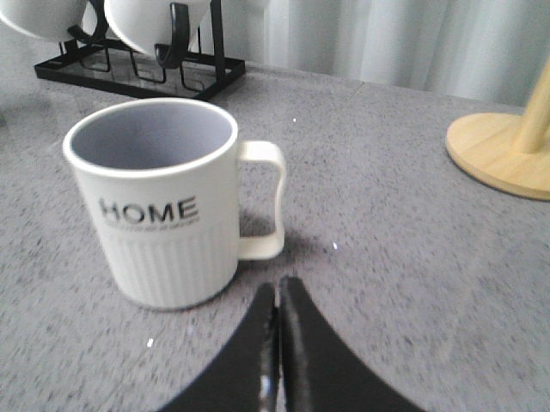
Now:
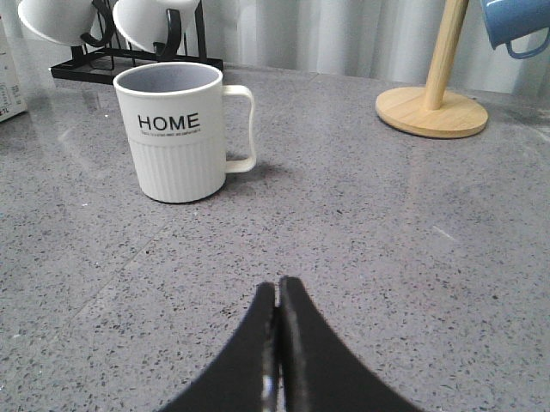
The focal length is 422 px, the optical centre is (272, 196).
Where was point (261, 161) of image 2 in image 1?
[290, 230]
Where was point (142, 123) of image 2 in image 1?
[106, 211]
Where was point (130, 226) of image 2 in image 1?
[90, 353]
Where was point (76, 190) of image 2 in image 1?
[26, 273]
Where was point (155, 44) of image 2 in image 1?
[156, 46]
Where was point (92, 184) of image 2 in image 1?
[51, 261]
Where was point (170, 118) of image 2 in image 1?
[150, 207]
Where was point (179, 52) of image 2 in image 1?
[191, 49]
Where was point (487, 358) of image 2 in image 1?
out of view
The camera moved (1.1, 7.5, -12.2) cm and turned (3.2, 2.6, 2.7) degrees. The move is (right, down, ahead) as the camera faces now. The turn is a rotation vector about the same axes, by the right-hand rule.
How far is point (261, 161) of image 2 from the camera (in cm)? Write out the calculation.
Match in image 1: (290, 230)
Lens distortion: small
With the camera's turn undone = (290, 230) rotated by (-3.2, -2.6, -2.7) degrees = (273, 253)
Disparity in y = 253 − 161 = 92 px
Pixels from centre = 253 − 196 = 57 px
Depth = (focal length × move down − pixels from centre × move ahead) ÷ disparity = (422 × 7.5 − 57 × (-12.2)) ÷ 92 = (3165 − (-695.4)) ÷ 92 = 3860.4 ÷ 92 = 42.0 cm
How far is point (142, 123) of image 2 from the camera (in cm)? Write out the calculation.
Match in image 1: (106, 211)
Lens distortion: small
With the camera's turn undone = (106, 211) rotated by (-3.2, -2.6, -2.7) degrees = (84, 244)
Disparity in y = 244 − 123 = 121 px
Pixels from centre = 244 − 196 = 48 px
Depth = (focal length × move down − pixels from centre × move ahead) ÷ disparity = (422 × 7.5 − 48 × (-12.2)) ÷ 121 = (3165 − (-585.6)) ÷ 121 = 3750.6 ÷ 121 = 31.0 cm
